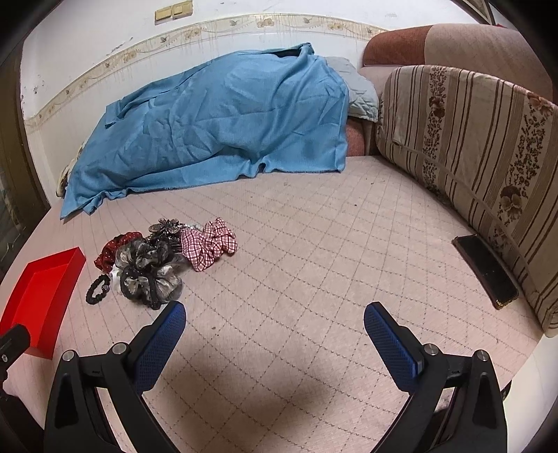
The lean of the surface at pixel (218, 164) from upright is 46 degrees.
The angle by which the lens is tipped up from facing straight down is 54 degrees.
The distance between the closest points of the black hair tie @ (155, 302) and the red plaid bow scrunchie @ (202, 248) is 57mm.
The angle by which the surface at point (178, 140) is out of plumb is 9 degrees.
